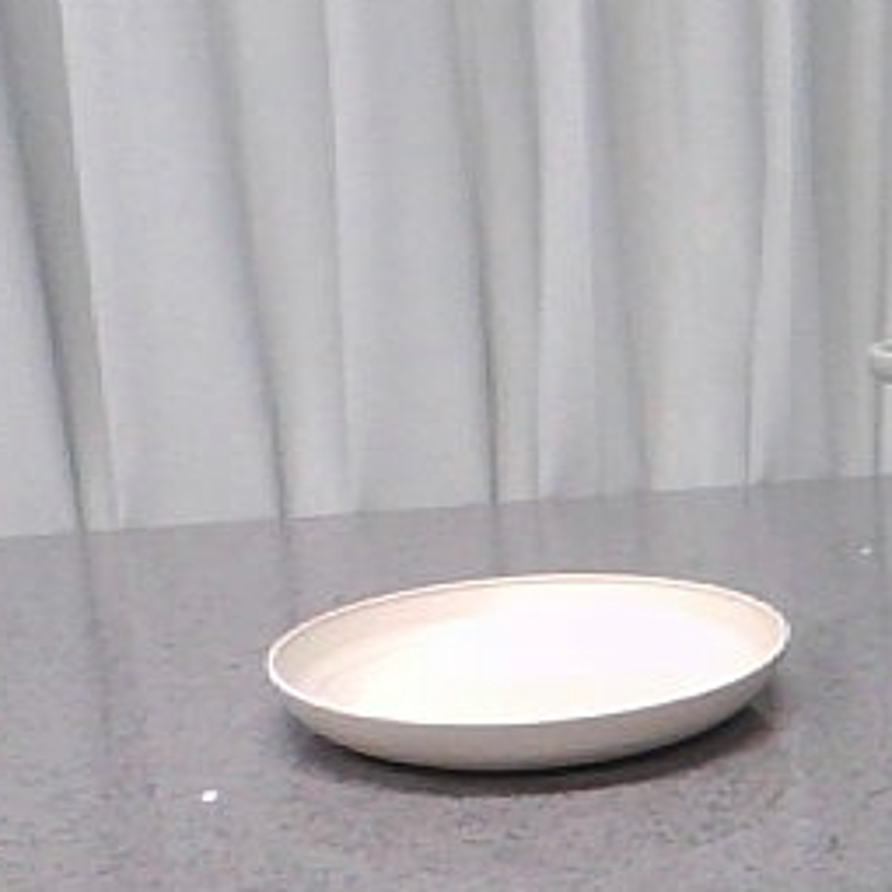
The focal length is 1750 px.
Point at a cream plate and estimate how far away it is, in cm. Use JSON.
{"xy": [519, 669], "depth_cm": 68.9}
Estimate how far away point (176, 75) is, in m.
0.987
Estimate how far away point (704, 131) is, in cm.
102.9
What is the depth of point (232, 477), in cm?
105.2
